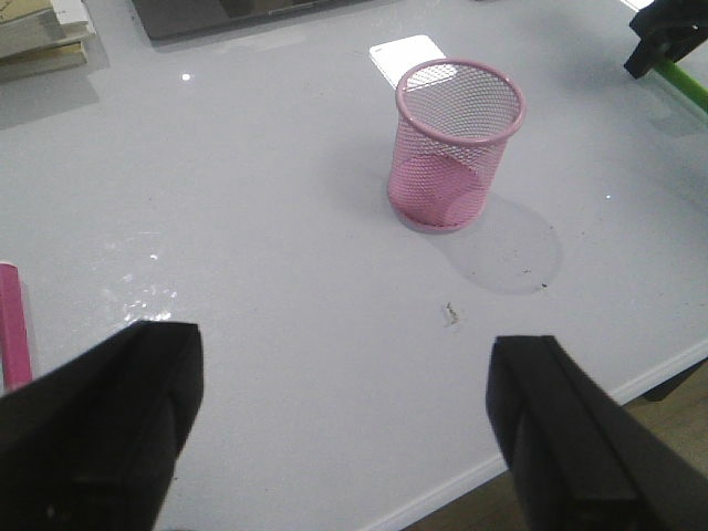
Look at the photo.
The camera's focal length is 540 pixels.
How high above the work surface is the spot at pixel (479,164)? It's 3.0 inches up.
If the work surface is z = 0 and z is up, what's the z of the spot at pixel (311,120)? It's 0.0 inches up.
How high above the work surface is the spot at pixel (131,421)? Its height is 10.3 inches.
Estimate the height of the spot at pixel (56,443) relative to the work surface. It's 10.4 inches up.
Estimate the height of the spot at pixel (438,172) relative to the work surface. It's 2.5 inches up.
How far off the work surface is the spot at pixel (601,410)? Its height is 10.2 inches.
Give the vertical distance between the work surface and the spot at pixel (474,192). It's 1.6 inches up.
